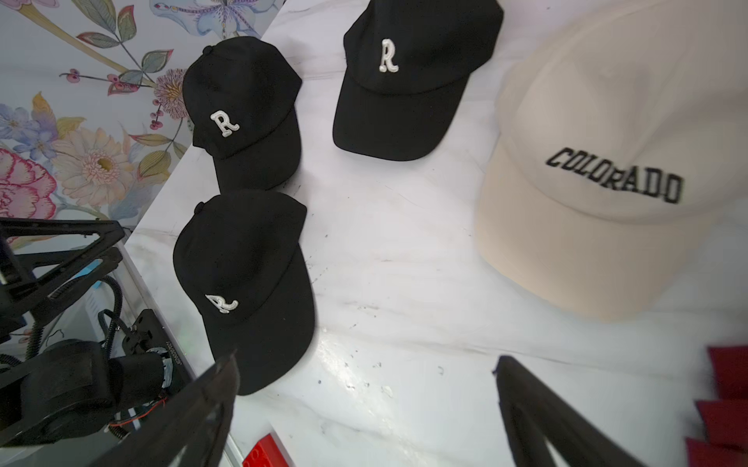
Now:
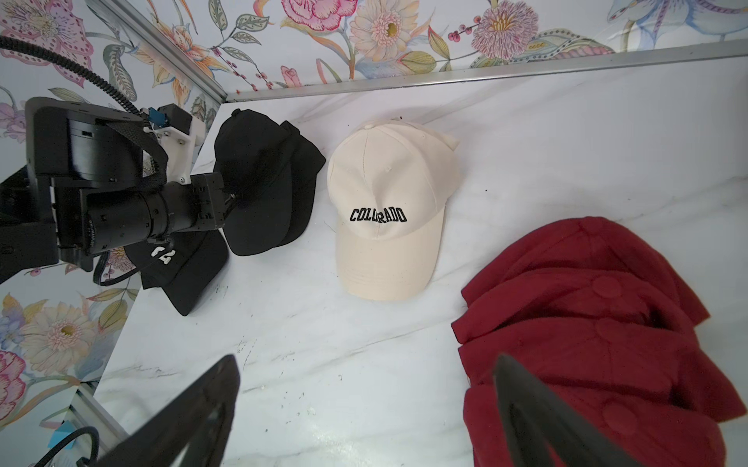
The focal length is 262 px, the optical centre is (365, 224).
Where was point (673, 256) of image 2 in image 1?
out of view
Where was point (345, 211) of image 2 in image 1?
[544, 145]
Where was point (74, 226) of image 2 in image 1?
moved
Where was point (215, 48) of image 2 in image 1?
out of view
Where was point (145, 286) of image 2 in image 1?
[195, 144]
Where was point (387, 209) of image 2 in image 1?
[639, 169]
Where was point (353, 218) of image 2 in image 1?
[555, 162]
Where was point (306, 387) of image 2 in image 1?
[386, 358]
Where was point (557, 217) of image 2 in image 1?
out of view
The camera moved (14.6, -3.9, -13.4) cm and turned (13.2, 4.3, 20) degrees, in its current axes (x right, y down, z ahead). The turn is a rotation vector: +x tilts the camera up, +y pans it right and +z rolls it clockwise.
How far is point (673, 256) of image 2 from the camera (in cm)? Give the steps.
Same point in image 1: out of view, so can't triangulate
Estimated depth ≈ 27.6 cm
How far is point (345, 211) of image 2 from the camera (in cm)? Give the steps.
Same point in image 1: (544, 145)
Lens distortion: small
With the camera's turn undone = (544, 145) rotated by (-13.2, -4.3, -20) degrees = (483, 162)
Parallax in x = 483 - 345 = 138 px
Pixels from centre = 483 - 365 = 118 px
Depth = (focal length · move right - pixels from centre · move ahead) / parallax = (262 · 14.6 - 118 · (-13.4)) / 138 = (3825.2 - (-1581.2)) / 138 = 5406.4 / 138 = 39.2 cm
